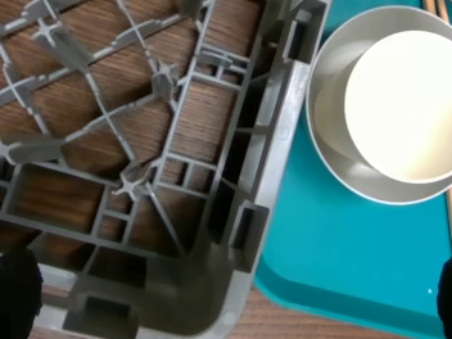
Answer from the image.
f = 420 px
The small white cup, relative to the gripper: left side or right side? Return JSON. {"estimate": "right"}
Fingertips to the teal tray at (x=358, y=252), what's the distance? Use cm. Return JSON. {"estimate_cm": 22.1}
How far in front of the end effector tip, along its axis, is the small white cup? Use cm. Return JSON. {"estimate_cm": 12.1}
